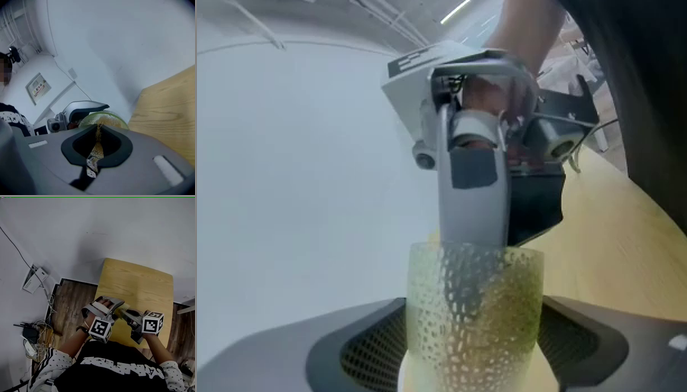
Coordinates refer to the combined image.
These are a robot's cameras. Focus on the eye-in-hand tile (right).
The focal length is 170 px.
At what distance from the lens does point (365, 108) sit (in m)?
0.922

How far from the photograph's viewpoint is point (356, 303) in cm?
36.6

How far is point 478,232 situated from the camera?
0.074m

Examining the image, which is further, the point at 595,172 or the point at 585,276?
the point at 595,172

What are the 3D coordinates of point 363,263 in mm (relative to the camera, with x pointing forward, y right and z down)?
(452, -231, 187)

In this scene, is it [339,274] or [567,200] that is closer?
[567,200]

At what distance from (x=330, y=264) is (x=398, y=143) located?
0.730 m

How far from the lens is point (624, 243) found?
0.152 metres

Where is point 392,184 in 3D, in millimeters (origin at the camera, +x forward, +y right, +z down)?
(734, -213, -50)

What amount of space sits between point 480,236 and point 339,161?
0.683 m

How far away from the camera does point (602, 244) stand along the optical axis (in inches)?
7.14

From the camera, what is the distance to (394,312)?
0.207 feet

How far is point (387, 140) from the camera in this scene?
89.3 centimetres

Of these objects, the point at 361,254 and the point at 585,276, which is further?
the point at 361,254

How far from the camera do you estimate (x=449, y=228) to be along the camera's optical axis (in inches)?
2.98

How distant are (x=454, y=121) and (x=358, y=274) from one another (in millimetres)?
482

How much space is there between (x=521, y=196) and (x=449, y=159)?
0.074 meters
